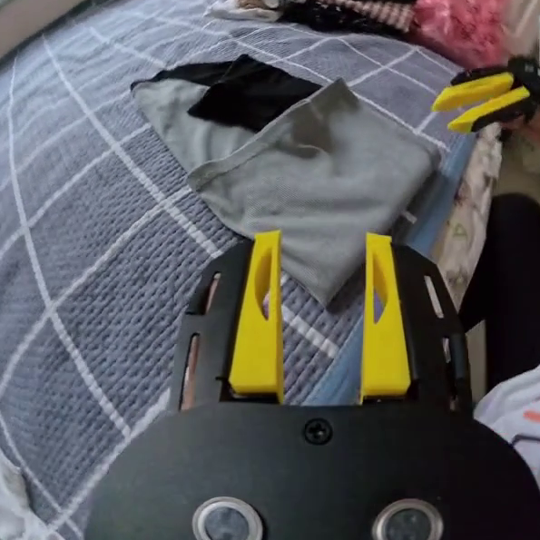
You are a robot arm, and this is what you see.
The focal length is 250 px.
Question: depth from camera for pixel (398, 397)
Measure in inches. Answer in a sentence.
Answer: The camera sees pixel (398, 397) at a depth of 2.4 in.

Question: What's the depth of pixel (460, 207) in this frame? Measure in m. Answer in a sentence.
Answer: Pixel (460, 207) is at a depth of 0.287 m.

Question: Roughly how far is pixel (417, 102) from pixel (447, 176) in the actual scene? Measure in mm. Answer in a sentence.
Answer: The actual distance between pixel (417, 102) and pixel (447, 176) is close to 212 mm.

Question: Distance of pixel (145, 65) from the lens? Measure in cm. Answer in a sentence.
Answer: The distance from the camera to pixel (145, 65) is 43.7 cm.

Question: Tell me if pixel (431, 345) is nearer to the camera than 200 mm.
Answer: yep

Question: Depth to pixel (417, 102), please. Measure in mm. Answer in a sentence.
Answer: The distance between the lens and pixel (417, 102) is 374 mm.

